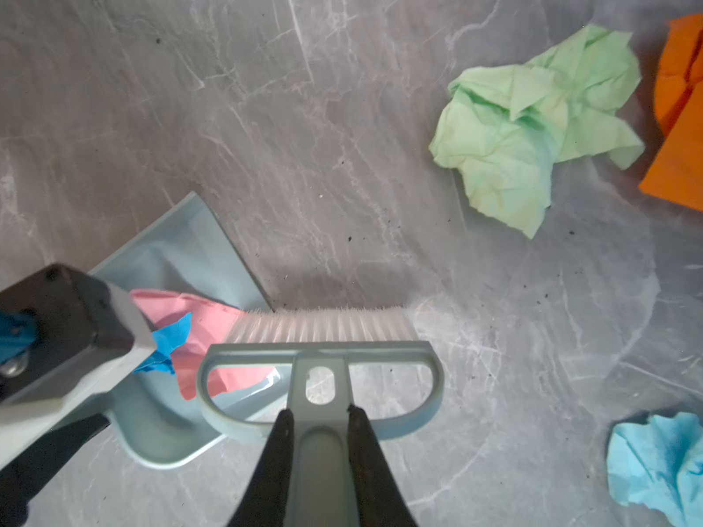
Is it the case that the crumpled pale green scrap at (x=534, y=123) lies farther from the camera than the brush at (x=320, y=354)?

yes

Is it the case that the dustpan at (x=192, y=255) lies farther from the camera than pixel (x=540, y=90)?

yes

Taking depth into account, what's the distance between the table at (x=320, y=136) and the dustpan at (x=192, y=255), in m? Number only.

0.109

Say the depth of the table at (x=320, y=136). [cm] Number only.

18.0

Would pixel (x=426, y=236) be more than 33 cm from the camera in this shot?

no

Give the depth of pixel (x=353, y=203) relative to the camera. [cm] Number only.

18.3

